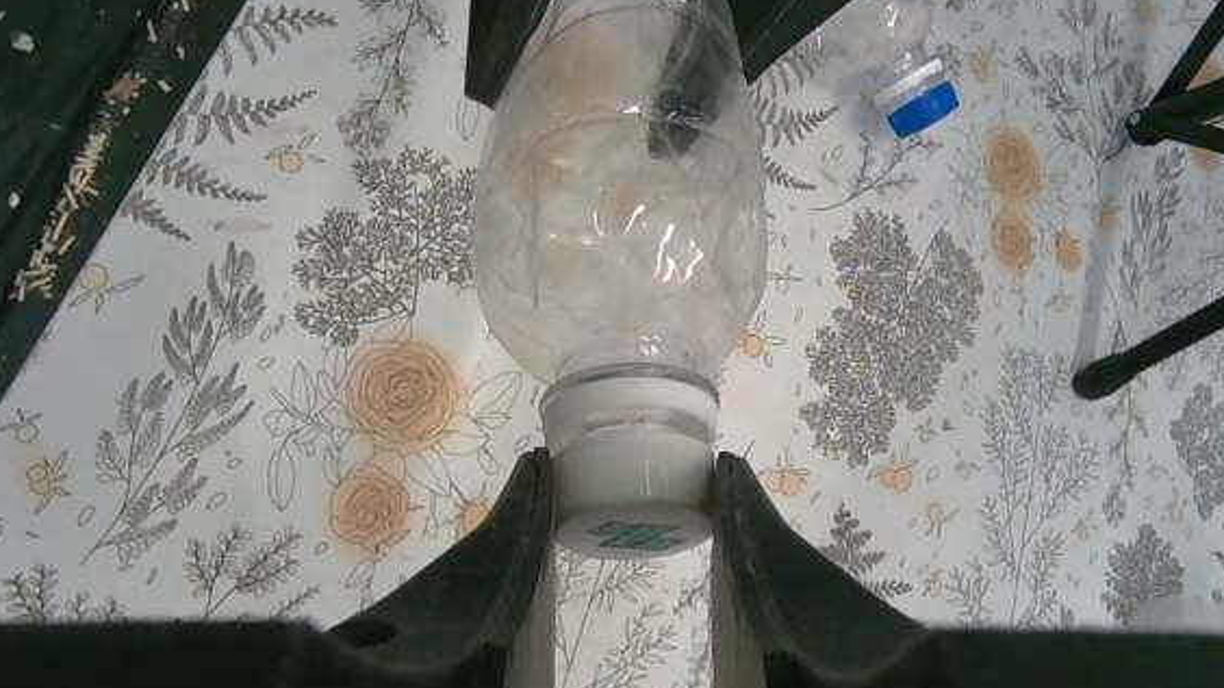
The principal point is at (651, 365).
**What is the position of the bottle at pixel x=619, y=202 expressed in the camera frame? Axes: x forward, y right, z down. Answer in metres.**
0.150, -0.006, -0.028

